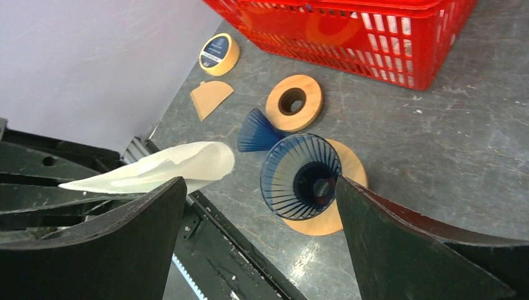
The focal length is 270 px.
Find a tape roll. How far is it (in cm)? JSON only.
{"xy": [219, 52], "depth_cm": 68.2}
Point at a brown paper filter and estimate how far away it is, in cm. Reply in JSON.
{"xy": [209, 96], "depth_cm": 70.6}
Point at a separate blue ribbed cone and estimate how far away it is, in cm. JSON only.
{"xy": [256, 132], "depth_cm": 51.1}
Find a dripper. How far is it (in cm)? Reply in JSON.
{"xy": [302, 177], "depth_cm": 34.6}
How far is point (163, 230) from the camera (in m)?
0.115
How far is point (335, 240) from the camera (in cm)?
43.7
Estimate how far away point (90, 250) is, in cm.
6.7
